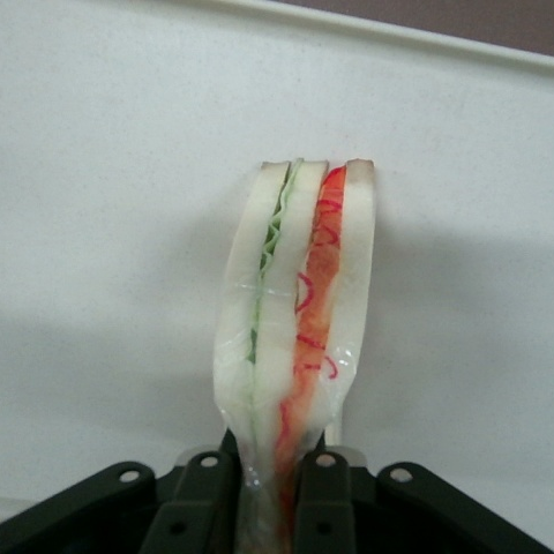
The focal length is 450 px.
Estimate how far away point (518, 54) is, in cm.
17.2
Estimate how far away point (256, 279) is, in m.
0.14
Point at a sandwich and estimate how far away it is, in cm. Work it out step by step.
Pixel: (294, 335)
Opposite edges: (213, 345), (356, 364)
Apparent size = sqrt((356 - 213)**2 + (364 - 345)**2) = 144 px
True size ~ 4.1 cm
Distance from the camera = focal length * true size / apparent size = 450 * 4.1 / 144 = 12.8 cm
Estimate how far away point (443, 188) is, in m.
0.19
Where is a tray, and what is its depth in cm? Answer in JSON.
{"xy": [81, 231], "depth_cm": 19.3}
